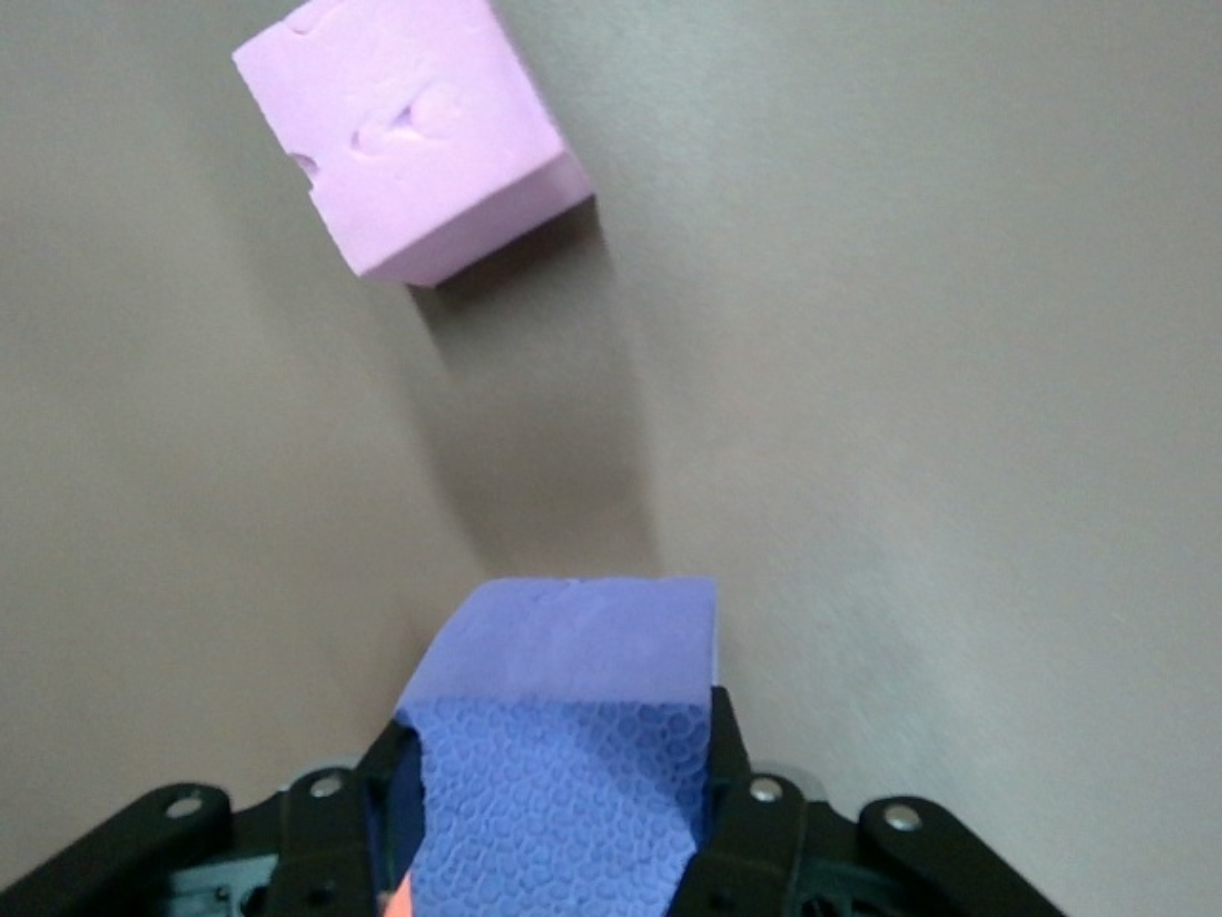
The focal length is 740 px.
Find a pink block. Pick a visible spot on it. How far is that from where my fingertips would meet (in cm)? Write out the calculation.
Where the fingertips would meet: at (570, 746), depth: about 16.4 cm
Pink block: at (413, 119), depth: about 17.7 cm
Forward = object depth - fingertip depth = 17.7 - 16.4 = 1.3 cm
Right of the fingertips: about -3.9 cm
Down from the fingertips: about -14.6 cm
Distance = sqrt(forward^2 + right^2 + down^2) = sqrt(1.3^2 + (-3.9)^2 + (-14.6)^2) = 15.2 cm
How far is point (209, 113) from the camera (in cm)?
23.8
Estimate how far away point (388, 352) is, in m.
0.249
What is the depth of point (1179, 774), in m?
0.253
